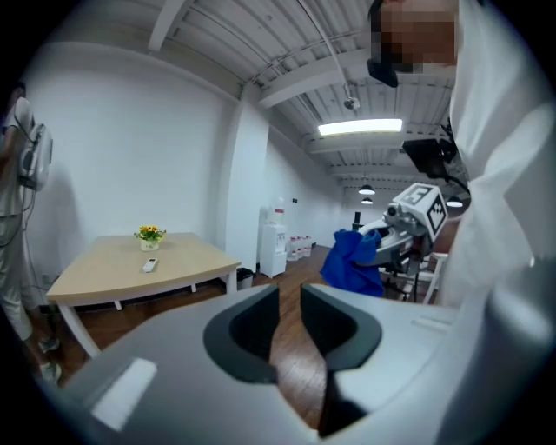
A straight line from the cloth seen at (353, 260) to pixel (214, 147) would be 6 feet long.
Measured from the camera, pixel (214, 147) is 5 feet away.
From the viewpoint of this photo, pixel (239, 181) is 5 feet away.
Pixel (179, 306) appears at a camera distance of 3 feet.
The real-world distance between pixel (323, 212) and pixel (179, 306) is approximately 13 feet.
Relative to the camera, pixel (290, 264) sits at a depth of 8 feet.
